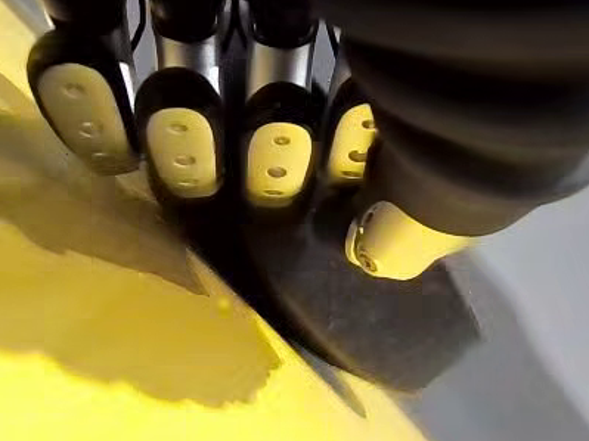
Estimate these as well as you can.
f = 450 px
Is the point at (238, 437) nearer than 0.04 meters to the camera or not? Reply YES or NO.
NO.
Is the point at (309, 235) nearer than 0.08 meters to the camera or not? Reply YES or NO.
NO.
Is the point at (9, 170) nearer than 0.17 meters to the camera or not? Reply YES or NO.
YES.
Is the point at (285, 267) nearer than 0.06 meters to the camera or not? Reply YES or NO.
NO.
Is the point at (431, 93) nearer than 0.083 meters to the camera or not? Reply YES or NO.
YES.
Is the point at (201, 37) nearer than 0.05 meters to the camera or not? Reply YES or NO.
NO.
